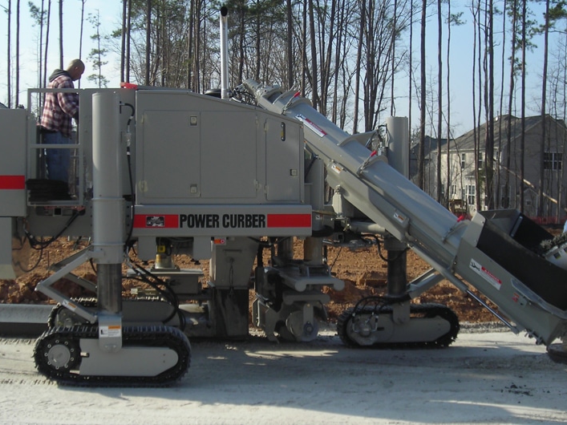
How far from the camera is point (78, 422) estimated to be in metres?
5.72

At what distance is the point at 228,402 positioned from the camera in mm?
6407

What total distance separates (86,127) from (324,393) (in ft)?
11.8

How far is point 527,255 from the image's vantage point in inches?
289

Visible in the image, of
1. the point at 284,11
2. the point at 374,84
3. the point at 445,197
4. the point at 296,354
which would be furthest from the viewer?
the point at 445,197

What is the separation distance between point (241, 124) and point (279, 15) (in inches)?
1047

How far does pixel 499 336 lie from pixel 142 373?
5461 mm

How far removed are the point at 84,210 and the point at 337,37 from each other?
26154mm

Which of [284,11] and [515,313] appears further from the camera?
[284,11]

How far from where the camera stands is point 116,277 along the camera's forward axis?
22.6 feet

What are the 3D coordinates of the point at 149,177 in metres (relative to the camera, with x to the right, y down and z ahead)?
(-1.39, -0.36, 7.22)

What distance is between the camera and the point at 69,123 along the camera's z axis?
751 centimetres

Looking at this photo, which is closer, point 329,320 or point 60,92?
point 60,92

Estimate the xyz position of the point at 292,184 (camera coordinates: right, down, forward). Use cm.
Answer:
(9, -30, 758)

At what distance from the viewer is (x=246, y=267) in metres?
8.69

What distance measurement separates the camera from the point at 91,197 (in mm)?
7174

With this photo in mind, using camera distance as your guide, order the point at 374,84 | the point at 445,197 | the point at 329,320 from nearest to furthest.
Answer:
the point at 329,320
the point at 374,84
the point at 445,197

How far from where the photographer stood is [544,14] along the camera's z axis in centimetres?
3699

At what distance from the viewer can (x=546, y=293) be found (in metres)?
7.32

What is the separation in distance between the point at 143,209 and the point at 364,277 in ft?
24.0

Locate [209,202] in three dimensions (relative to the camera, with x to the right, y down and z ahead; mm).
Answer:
(-775, -105, 7350)

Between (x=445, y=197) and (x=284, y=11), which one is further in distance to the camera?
(x=445, y=197)

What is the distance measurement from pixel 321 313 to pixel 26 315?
152 inches
